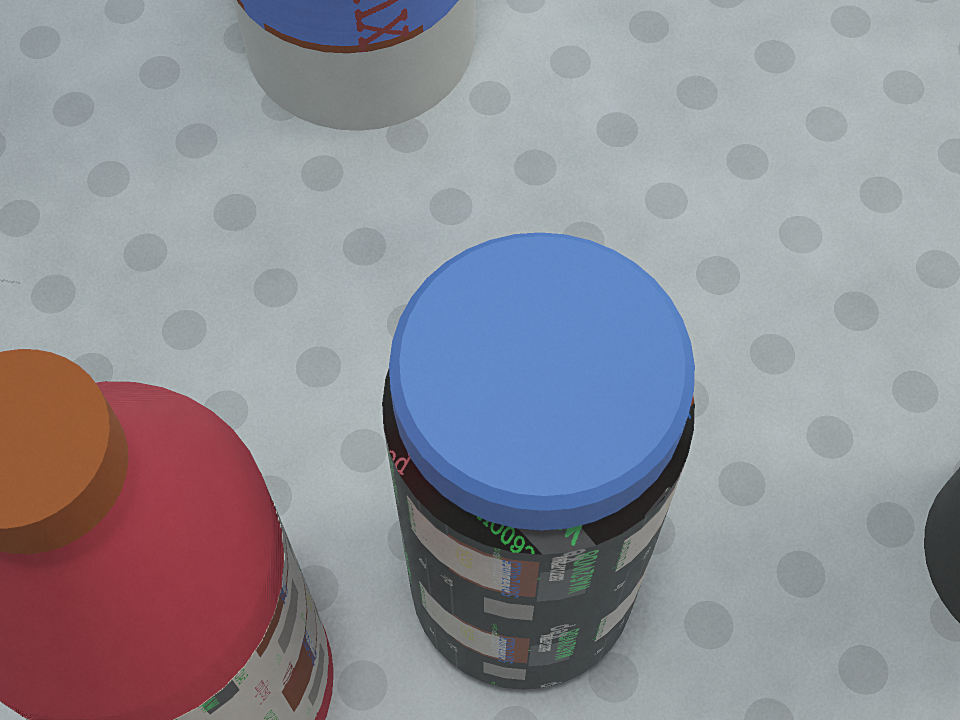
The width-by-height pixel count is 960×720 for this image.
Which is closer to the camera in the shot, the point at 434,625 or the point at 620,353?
the point at 620,353

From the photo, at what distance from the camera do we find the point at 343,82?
429 mm

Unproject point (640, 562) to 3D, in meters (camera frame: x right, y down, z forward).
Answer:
(0.034, 0.043, 0.303)

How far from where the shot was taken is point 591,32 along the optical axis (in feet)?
1.535

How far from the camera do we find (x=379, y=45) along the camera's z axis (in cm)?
41.4

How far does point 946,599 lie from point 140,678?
0.229m

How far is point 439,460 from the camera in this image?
0.250m

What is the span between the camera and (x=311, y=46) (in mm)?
415

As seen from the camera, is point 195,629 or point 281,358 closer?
point 195,629

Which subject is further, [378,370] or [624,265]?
[378,370]

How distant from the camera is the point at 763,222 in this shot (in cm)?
43.7

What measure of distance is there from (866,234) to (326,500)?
183 millimetres

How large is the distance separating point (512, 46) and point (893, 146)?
0.126 meters

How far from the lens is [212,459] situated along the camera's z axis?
262 millimetres

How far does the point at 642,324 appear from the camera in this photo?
0.261 metres

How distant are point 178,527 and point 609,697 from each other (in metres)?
0.167

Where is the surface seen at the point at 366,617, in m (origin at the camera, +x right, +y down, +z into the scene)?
(-0.031, 0.070, 0.385)
